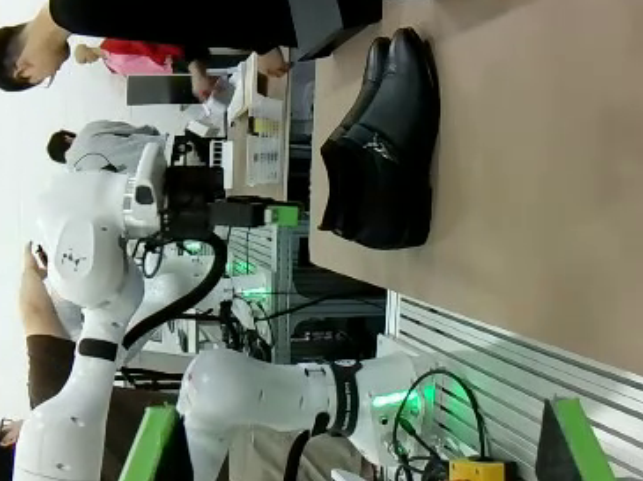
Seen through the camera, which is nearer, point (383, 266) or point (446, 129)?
point (446, 129)

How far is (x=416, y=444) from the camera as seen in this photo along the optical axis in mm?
994

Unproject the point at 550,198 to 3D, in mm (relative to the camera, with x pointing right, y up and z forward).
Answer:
(199, 37, 531)

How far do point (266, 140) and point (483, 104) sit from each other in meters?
1.62

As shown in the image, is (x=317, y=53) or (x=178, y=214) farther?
(x=317, y=53)

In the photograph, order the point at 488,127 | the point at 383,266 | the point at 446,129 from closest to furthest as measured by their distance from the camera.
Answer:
the point at 488,127 → the point at 446,129 → the point at 383,266

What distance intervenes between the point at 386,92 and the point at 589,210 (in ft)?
1.12

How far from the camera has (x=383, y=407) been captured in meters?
1.02

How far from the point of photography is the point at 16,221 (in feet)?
15.01

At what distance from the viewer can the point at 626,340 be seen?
0.44 metres

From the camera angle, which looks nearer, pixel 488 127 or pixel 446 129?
pixel 488 127

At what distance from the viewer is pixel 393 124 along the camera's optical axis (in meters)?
0.73

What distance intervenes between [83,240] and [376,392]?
530 mm

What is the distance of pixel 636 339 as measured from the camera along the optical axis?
1.395 feet

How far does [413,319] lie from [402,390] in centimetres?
13.3

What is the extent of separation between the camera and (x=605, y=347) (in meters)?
0.46

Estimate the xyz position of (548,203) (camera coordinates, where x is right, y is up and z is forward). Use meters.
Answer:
(0.199, 0.033, 0.534)

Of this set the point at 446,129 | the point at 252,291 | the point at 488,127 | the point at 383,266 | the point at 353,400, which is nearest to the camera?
the point at 488,127

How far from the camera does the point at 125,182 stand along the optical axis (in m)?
0.78

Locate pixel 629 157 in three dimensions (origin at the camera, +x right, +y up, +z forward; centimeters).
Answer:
(23.0, 6.2, 43.6)

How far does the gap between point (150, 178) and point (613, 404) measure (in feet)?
1.91

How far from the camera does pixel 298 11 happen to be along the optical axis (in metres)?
1.02

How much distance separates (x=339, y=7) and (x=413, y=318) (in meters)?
0.54
